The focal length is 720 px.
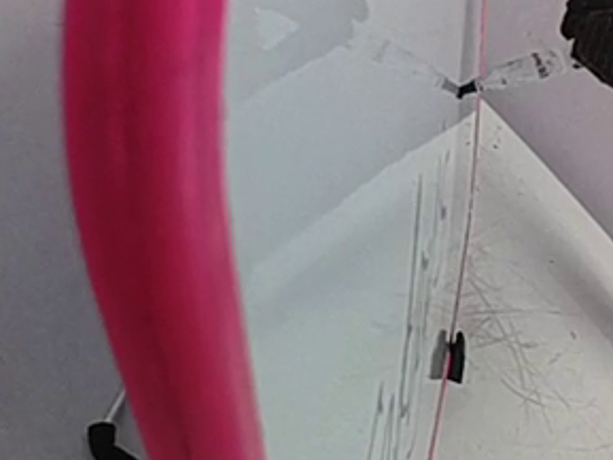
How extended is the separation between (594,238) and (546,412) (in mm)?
298

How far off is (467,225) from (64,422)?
1.215ft

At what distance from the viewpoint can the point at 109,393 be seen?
0.971ft

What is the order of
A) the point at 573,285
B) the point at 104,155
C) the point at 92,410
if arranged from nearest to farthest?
the point at 104,155, the point at 92,410, the point at 573,285

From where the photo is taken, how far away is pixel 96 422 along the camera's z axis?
11.11 inches

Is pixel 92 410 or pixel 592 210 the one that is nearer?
pixel 92 410

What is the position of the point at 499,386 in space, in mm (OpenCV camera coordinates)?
(127, 102, 456)

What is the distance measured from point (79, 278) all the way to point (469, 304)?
0.917 ft

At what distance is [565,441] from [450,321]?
0.393ft

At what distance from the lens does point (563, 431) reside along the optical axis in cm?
46.7

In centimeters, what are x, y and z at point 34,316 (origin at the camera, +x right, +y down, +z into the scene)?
(-11.8, 3.7, 29.7)

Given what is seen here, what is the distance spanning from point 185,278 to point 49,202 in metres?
0.322

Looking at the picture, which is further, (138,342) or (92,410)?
(92,410)

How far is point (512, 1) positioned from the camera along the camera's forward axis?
73.1 centimetres

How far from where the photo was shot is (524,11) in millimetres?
728

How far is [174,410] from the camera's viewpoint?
45 millimetres

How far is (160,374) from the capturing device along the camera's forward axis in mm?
44

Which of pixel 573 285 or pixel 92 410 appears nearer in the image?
pixel 92 410

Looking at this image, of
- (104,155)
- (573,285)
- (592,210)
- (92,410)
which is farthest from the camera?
(592,210)

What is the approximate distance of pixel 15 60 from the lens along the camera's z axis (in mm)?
389

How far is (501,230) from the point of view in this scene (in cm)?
58.8

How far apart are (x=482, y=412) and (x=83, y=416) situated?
25.2 cm

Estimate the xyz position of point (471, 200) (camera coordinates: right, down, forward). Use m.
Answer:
(0.137, -0.026, 0.589)
